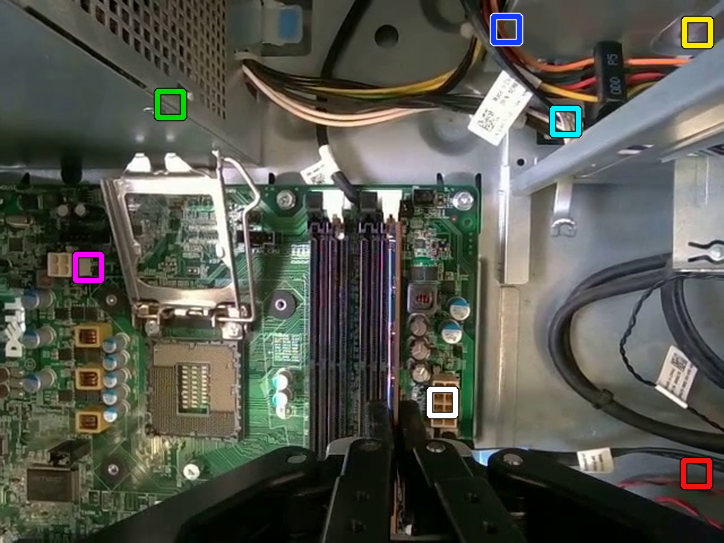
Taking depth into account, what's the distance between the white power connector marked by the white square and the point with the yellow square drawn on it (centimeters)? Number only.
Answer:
15.2
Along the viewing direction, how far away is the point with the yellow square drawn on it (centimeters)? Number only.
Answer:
14.4
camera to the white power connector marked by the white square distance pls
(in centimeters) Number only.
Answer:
17.2
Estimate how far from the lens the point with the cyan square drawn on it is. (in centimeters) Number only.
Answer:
14.4
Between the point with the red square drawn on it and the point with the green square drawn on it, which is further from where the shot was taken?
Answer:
point with the red square drawn on it
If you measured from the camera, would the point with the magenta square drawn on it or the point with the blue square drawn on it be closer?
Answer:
point with the blue square drawn on it
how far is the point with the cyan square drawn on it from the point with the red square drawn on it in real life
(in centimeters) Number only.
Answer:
15.8
